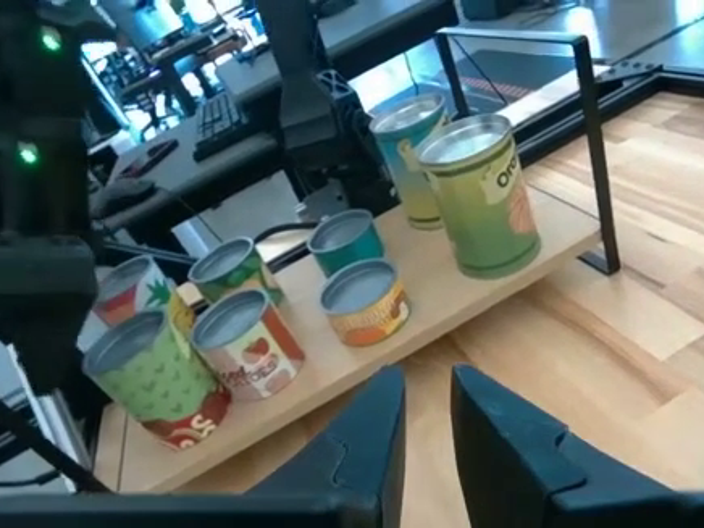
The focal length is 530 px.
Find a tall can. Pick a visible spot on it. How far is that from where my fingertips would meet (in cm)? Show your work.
Where the fingertips would meet: pixel (435, 384), depth ≈ 10.9 cm
Tall can: pixel (404, 123), depth ≈ 44.5 cm
Ahead = object depth - fingertip depth = 44.5 - 10.9 = 33.6 cm
Right of the fingertips ≈ 0.7 cm
Down from the fingertips ≈ -16.4 cm
Total distance = √(ahead² + right² + down²) = √(33.6² + 0.7² + (-16.4)²) = 37.4 cm
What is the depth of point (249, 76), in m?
1.002
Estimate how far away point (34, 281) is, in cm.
24.8
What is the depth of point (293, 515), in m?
0.035
